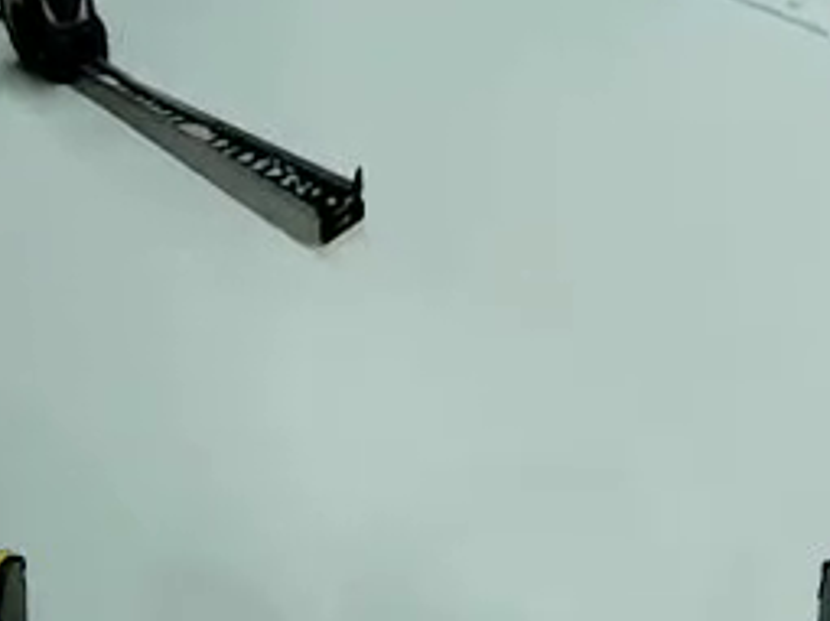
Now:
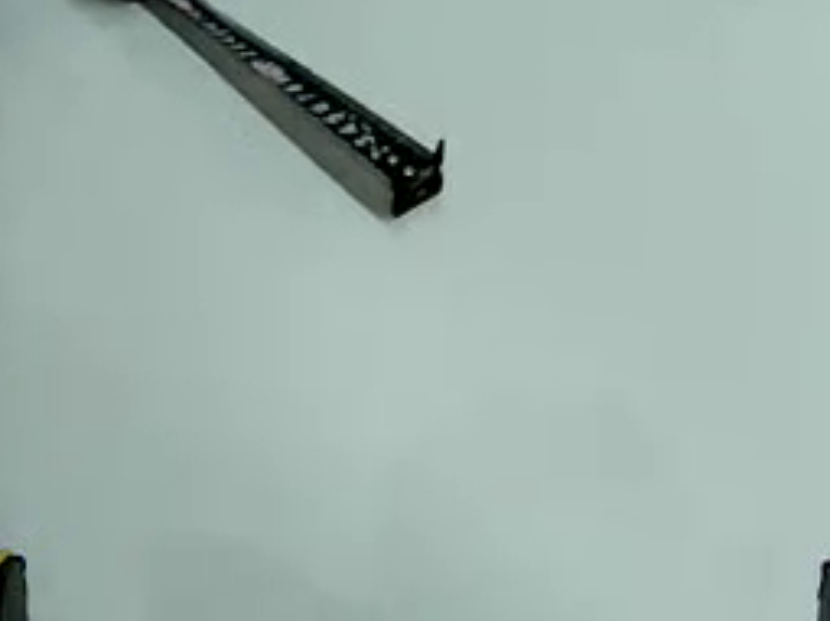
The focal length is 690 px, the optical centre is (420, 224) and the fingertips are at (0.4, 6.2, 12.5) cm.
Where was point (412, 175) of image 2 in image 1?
[335, 204]
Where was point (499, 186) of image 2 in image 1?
[422, 216]
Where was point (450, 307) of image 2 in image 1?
[384, 321]
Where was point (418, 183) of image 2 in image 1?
[341, 211]
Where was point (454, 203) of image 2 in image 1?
[378, 230]
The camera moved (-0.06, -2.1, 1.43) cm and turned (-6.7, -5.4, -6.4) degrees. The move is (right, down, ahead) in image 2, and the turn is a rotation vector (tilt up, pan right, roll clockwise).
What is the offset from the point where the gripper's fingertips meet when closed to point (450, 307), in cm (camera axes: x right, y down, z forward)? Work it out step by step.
Match in image 1: (384, 321)
Lens distortion: small
Corrected for the turn = (384, 321) rotated by (6.7, 5.4, 6.4) degrees = (443, 239)
Disparity in y = 239 - 307 = -68 px
Pixels from centre = 239 - 224 = 15 px
Depth = (focal length * move down - pixels from centre * move ahead) / disparity = (690 * (-2.1) - 15 * 1.43) / (-68) = (-1449 - 21.45) / (-68) = -1470.45 / (-68) = 21.6 cm
Right of the camera = (x - centre x) * depth / focal length = (450 - 420) * 21.6 / 690 = 0.9 cm
Down from the camera = (y - centre y) * depth / focal length = (307 - 224) * 21.6 / 690 = 2.6 cm
From the fingertips = (right, down, depth) - fingertips = (0.9, 2.6, 21.6) - (0.4, 6.2, 12.5) = (0.5, -3.6, 9.1) cm
If I closed now, would that point be between the fingertips? no
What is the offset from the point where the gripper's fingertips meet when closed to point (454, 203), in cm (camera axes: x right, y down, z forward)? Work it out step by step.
Match in image 1: (378, 230)
Lens distortion: small
Corrected for the turn = (378, 230) rotated by (6.7, 5.4, 6.4) degrees = (447, 148)
Disparity in y = 148 - 203 = -55 px
Pixels from centre = 148 - 224 = -76 px
Depth = (focal length * move down - pixels from centre * move ahead) / disparity = (690 * (-2.1) - (-76) * 1.43) / (-55) = (-1449 - (-108.68)) / (-55) = -1340.32 / (-55) = 24.4 cm
Right of the camera = (x - centre x) * depth / focal length = (454 - 420) * 24.4 / 690 = 1.2 cm
Down from the camera = (y - centre y) * depth / focal length = (203 - 224) * 24.4 / 690 = -0.7 cm
From the fingertips = (right, down, depth) - fingertips = (1.2, -0.7, 24.4) - (0.4, 6.2, 12.5) = (0.8, -6.9, 11.9) cm
If I closed now, would that point be between the fingertips? no
